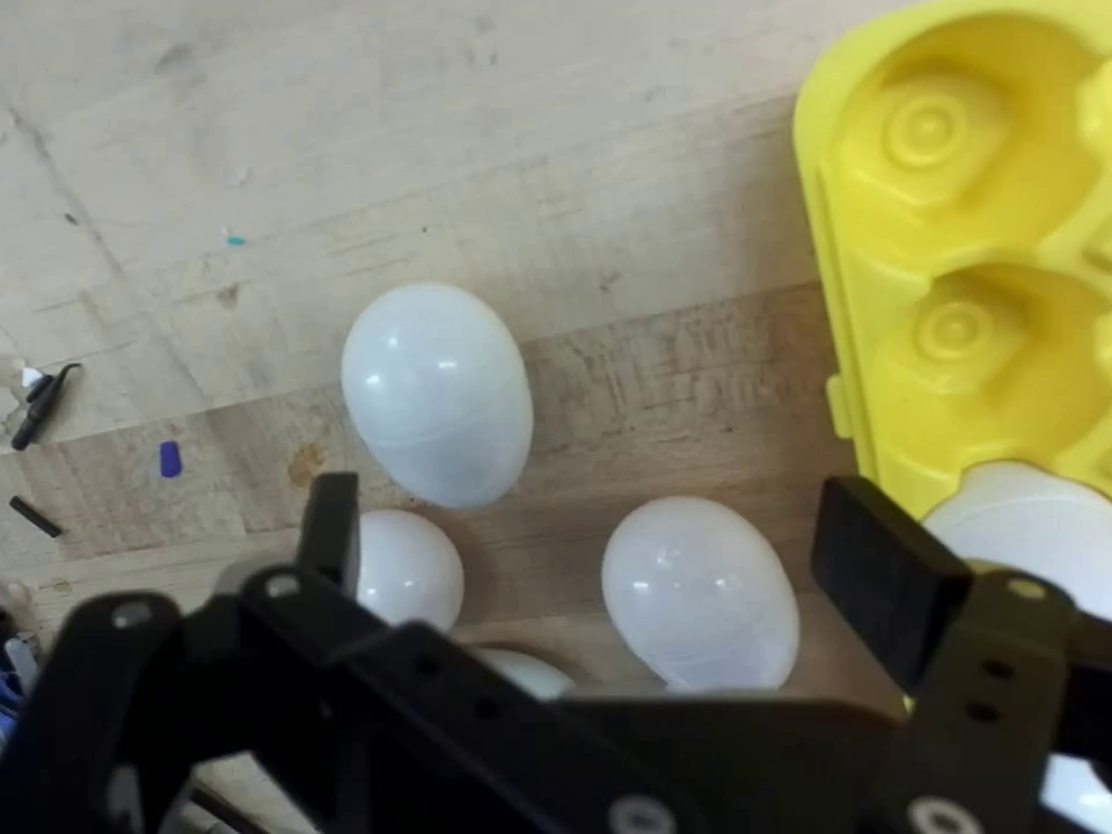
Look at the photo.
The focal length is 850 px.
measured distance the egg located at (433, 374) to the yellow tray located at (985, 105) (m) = 0.127
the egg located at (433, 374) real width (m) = 0.044
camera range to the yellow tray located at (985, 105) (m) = 0.174
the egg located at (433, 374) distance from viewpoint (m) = 0.199
